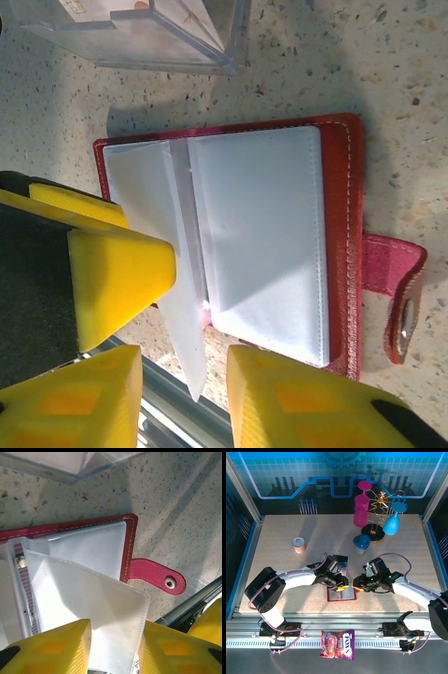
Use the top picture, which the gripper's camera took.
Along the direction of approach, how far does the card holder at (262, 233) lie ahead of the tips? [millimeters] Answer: 62
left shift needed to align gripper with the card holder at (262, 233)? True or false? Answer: False.
